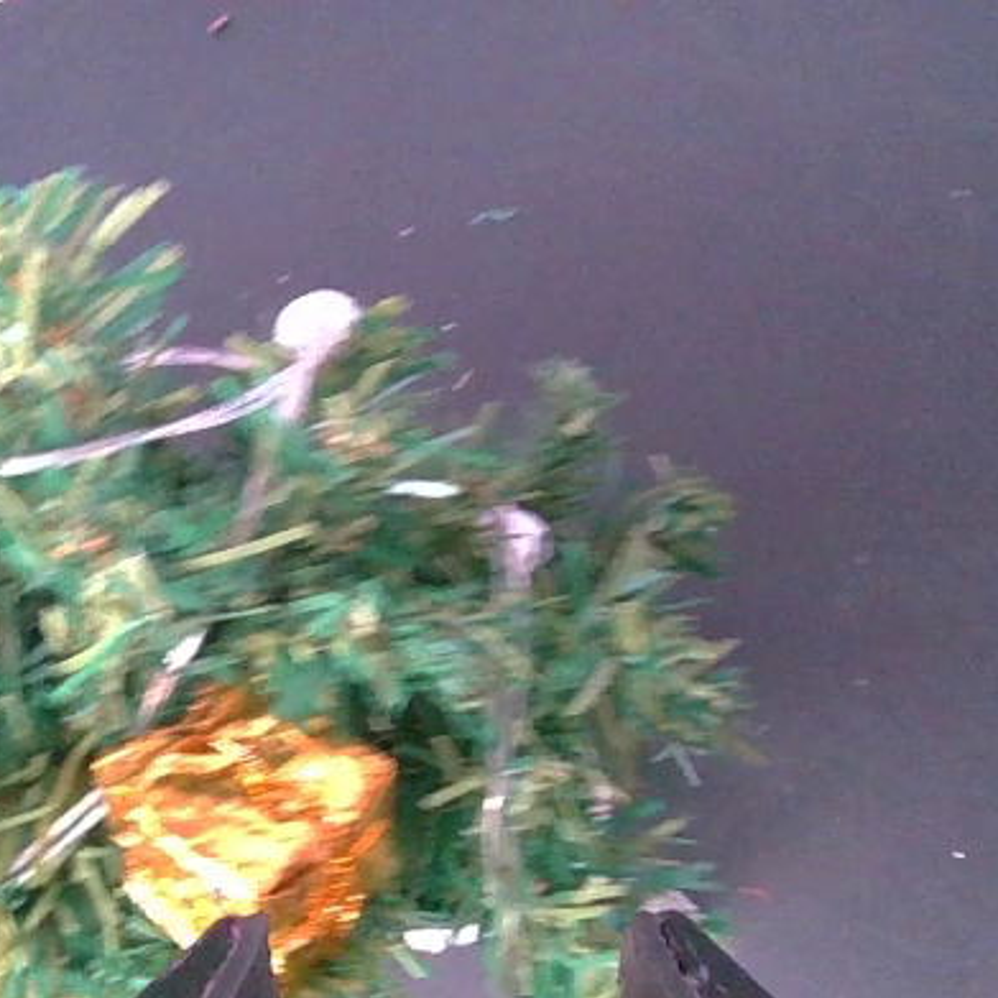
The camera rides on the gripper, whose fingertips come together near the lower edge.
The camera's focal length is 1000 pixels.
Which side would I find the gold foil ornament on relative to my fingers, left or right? left
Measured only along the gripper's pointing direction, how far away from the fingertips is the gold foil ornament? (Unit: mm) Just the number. 42
